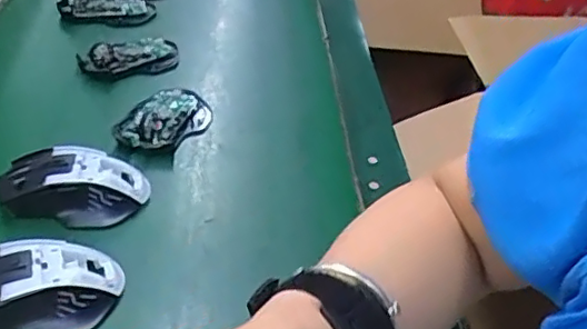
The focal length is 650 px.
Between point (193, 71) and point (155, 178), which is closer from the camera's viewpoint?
point (155, 178)

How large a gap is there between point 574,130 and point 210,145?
1.190ft

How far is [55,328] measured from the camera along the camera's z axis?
0.409 m

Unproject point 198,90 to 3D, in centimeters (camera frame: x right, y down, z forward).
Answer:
(-9.9, -7.7, 67.4)

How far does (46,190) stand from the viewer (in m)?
0.481

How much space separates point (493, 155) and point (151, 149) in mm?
350

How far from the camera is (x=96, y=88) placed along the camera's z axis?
656 mm

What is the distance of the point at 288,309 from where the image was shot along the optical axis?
10.28 inches

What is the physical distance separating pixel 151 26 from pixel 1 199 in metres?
0.346

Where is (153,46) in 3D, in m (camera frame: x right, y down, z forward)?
(-0.157, -0.133, 0.726)

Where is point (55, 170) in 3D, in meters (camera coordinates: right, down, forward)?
(-0.183, 0.005, 0.492)

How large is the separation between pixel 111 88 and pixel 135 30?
12.1 centimetres

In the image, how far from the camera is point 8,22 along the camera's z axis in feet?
2.432

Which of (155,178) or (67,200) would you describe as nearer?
(67,200)

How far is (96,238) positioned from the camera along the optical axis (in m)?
0.482

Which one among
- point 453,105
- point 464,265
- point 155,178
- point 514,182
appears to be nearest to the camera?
point 514,182

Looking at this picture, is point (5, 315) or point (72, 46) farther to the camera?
point (72, 46)

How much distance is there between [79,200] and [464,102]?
66.2 cm

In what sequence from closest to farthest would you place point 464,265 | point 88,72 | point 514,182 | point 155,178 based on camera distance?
point 514,182 → point 464,265 → point 155,178 → point 88,72

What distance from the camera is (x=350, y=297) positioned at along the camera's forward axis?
0.953 ft

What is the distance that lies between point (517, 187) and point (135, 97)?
0.448 m

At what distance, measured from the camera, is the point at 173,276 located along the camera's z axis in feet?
1.525

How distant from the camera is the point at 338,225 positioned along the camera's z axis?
1.894 feet
